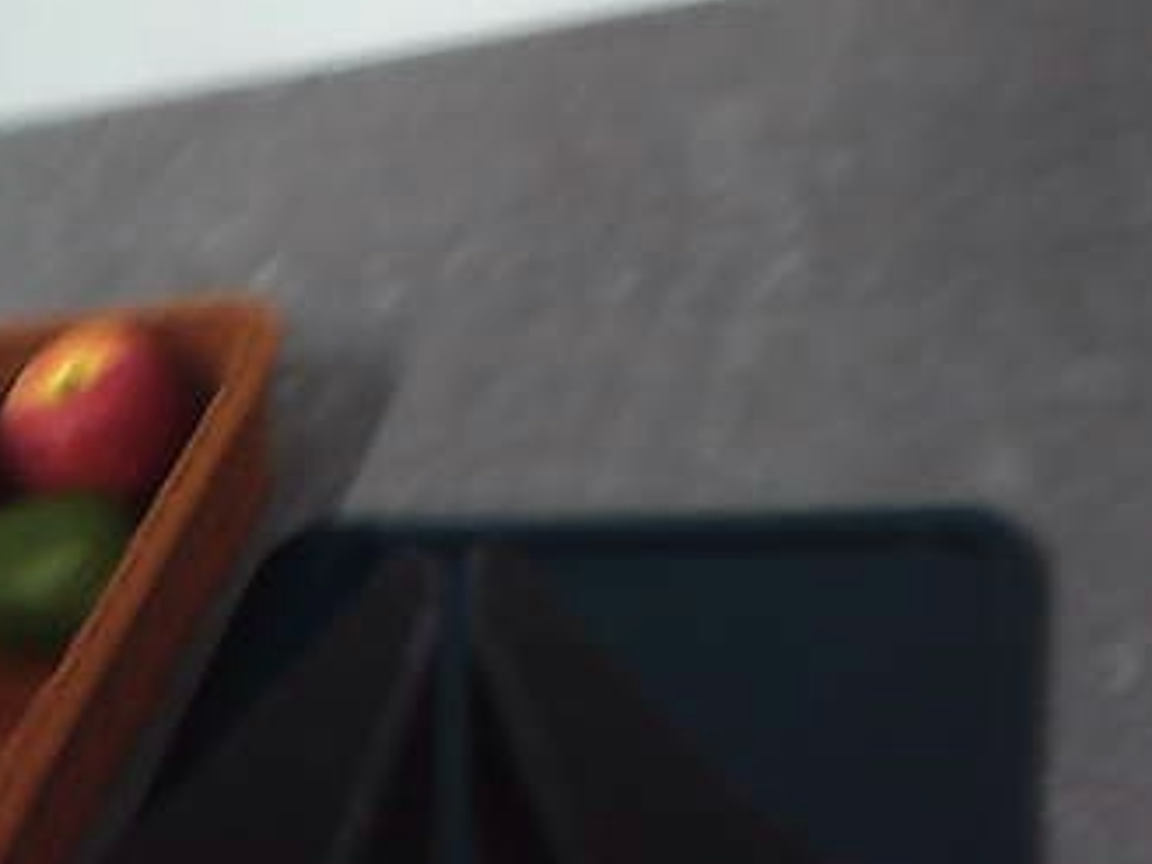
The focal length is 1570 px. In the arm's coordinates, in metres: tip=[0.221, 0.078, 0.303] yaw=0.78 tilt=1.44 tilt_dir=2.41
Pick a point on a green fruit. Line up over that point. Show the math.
Green fruit: pixel (33, 571)
Where the gripper would land: below the image
Gap right in the image ≈ -0.241 m
Gap up in the image ≈ 0.315 m
Image right, in the arm's axes = (cos(yaw), sin(yaw)) = (cos(0.78), sin(0.78)) = (0.711, 0.703)
Image up, in the arm's axes = (-sin(yaw), cos(yaw)) = (-0.703, 0.711)
Move = gap right × image right + gap up × image up = -0.241 × (0.711, 0.703) + 0.315 × (-0.703, 0.711) = (-0.393, 0.055) m
New position = tip + move = (0.221, 0.078) + (-0.393, 0.055) = (-0.172, 0.133) m
Distance to move = √((-0.393)² + 0.055²) = 0.397 m
Lined up before the move (within 0.02 m)? 0.397 ≥ 0.02, so no
